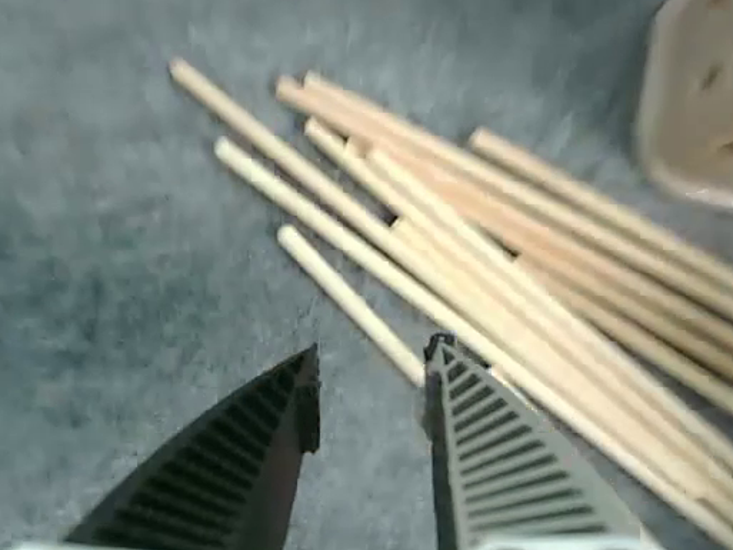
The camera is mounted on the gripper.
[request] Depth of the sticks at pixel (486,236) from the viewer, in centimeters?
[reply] 20 cm
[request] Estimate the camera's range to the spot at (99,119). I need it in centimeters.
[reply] 19 cm
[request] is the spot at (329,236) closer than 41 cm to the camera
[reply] Yes
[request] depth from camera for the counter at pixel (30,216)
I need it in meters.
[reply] 0.18 m
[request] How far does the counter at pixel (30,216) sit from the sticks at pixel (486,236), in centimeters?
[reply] 13 cm
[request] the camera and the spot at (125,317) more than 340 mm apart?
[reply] No
